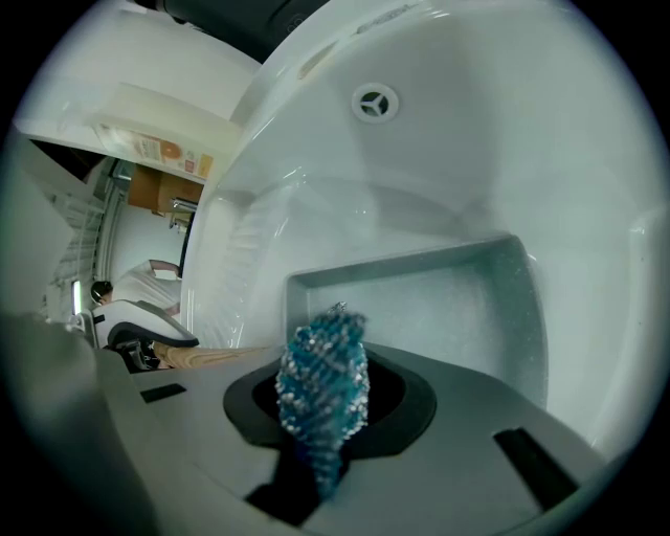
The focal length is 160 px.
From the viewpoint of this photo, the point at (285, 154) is 127 mm away.
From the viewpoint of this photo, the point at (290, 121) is 91 mm away.
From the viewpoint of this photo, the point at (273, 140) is 112 mm away.
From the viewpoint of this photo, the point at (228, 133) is 159 mm away.
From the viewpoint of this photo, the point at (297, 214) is 156 mm away.
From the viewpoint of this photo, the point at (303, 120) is 89 mm away.
